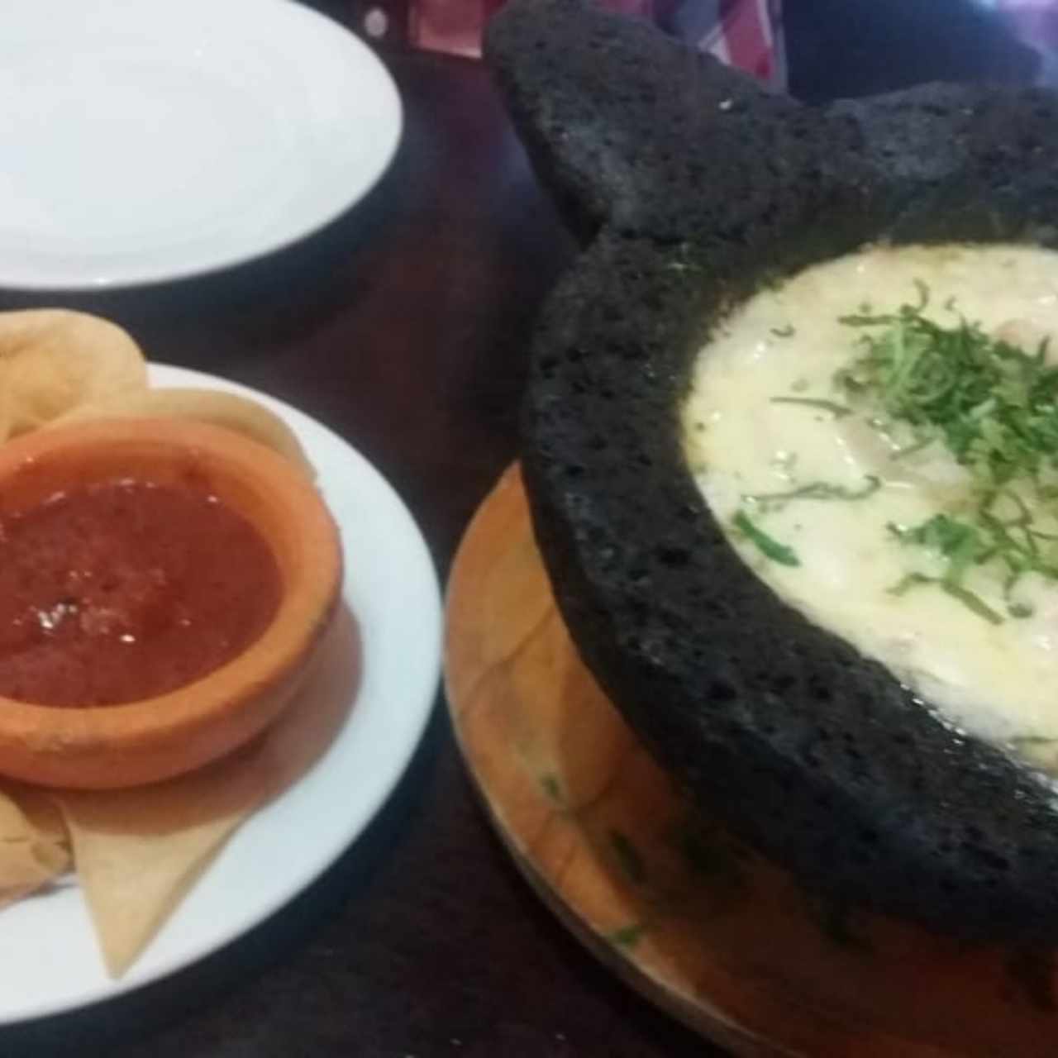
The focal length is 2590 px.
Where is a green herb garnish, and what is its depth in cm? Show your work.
Position in the image: (816, 404)
Opposite edges: (773, 397), (852, 412)
Apparent size = √((852 - 773)² + (412 - 397)²) = 80 px
Real size ≈ 2.0 cm
Distance from the camera = focal length × real size / apparent size = 2590 × 2.0 / 80 = 64.8 cm
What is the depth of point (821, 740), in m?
0.528
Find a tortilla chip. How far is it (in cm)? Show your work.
Position in the image: (198, 809)
Opposite edges: (90, 907), (357, 664)
Apparent size = √((357 - 90)² + (907 - 664)²) = 361 px
Real size ≈ 8.5 cm
Distance from the camera = focal length × real size / apparent size = 2590 × 8.5 / 361 = 61.0 cm
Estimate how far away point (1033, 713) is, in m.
0.562
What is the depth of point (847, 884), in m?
0.540
